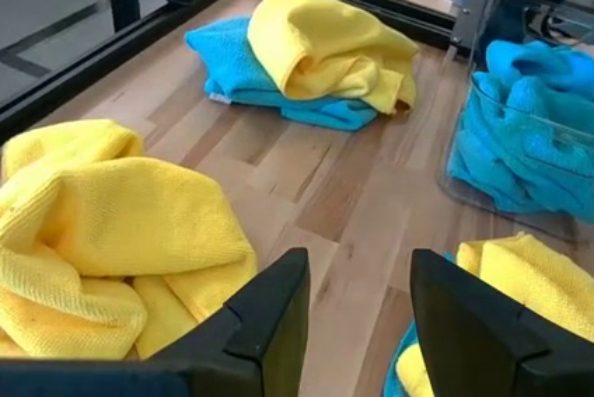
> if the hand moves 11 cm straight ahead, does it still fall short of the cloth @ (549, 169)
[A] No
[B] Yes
[B]
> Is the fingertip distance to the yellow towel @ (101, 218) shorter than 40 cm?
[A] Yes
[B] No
[A]
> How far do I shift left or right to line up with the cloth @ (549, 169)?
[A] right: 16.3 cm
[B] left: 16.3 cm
[A]
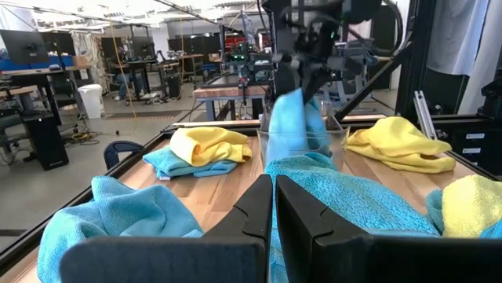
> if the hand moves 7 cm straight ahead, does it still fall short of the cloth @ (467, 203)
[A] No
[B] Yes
[B]
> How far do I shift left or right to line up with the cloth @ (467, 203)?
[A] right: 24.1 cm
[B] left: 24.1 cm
[A]
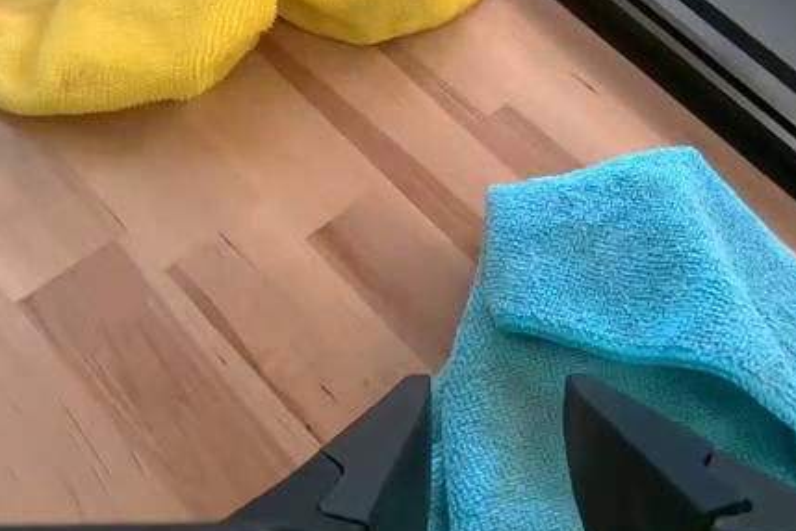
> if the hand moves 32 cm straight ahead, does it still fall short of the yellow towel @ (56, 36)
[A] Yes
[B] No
[B]
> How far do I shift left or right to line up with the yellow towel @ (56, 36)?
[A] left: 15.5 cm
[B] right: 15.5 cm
[A]
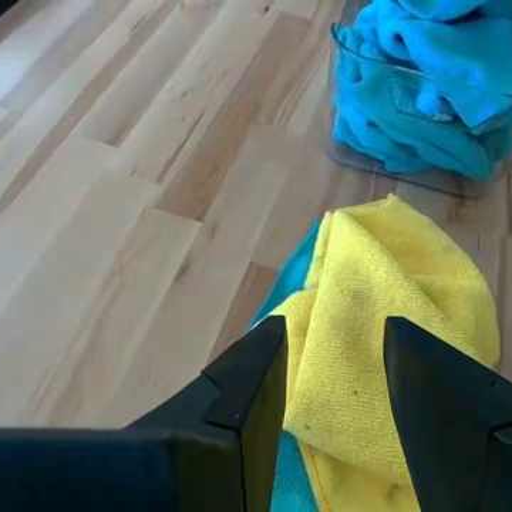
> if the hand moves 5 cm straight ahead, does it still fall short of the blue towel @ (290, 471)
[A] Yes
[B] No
[A]
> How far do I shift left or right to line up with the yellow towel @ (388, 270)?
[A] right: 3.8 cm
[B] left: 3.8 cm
[A]
